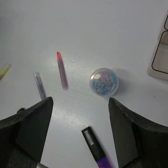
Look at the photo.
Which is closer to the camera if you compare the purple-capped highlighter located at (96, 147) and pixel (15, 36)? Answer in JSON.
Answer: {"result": "purple-capped highlighter located at (96, 147)"}
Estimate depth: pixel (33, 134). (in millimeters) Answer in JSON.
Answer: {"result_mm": 98}
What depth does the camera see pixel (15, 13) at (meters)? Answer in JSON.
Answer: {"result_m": 0.436}
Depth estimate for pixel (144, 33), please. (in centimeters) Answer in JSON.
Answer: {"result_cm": 31.2}
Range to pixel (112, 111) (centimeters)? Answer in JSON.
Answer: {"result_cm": 12.7}
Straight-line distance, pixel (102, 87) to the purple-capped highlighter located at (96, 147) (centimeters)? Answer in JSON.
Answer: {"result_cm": 13.5}
